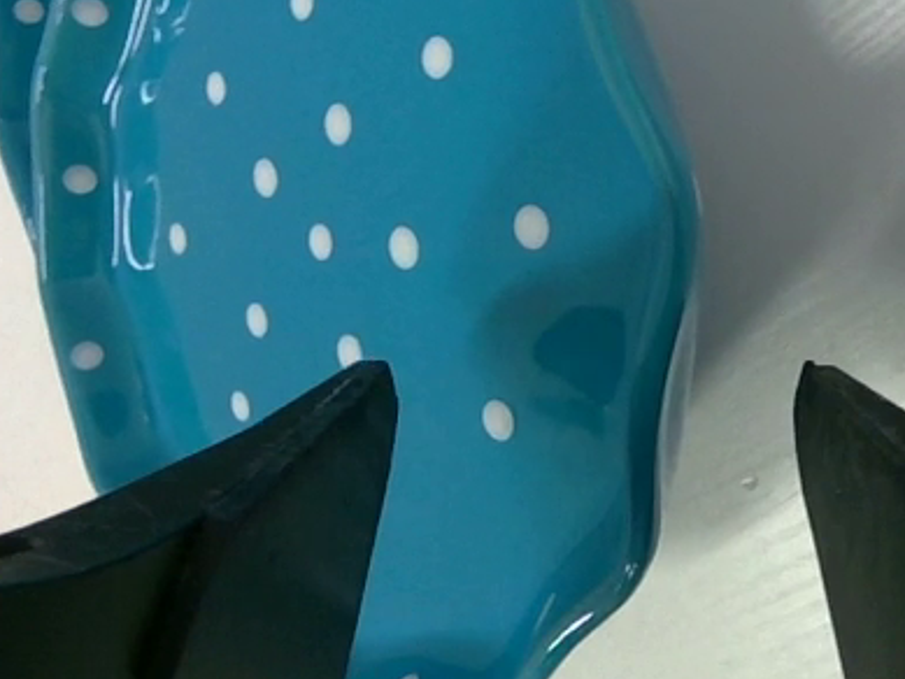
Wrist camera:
claw tip to the plate @ (x=352, y=117) distance (cm):
8
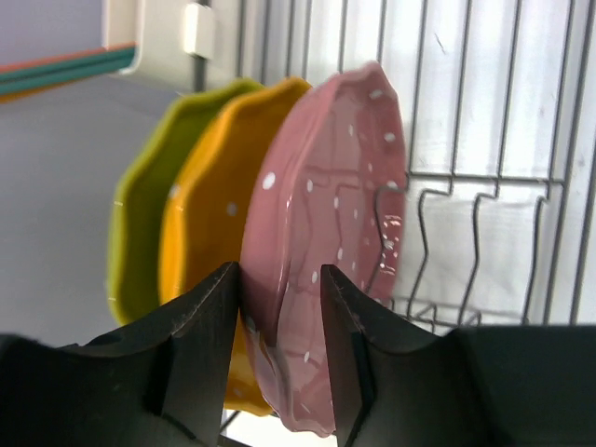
claw tip to the plate @ (x=143, y=186) distance (cm):
7
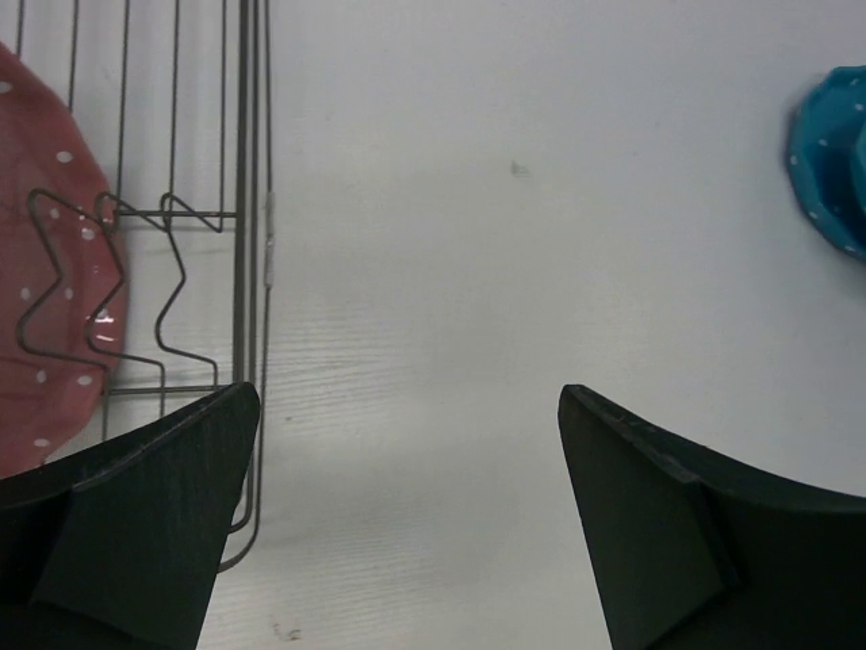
claw tip to the racked pink plate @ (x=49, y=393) distance (cm):
23
